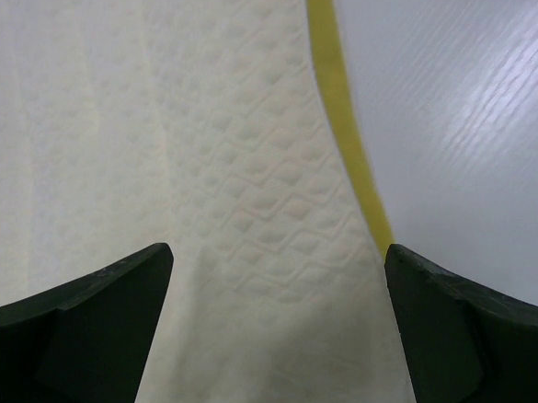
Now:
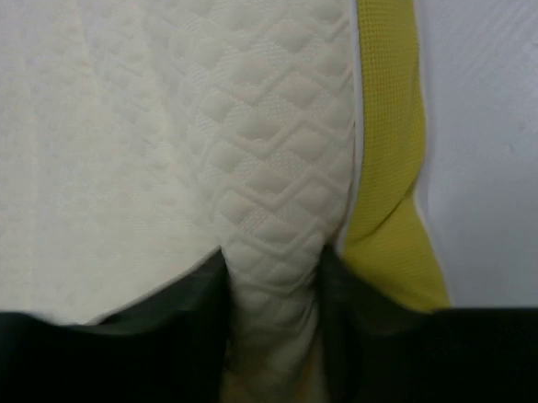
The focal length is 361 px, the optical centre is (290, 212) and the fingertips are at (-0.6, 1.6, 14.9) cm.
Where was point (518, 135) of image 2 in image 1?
[414, 162]
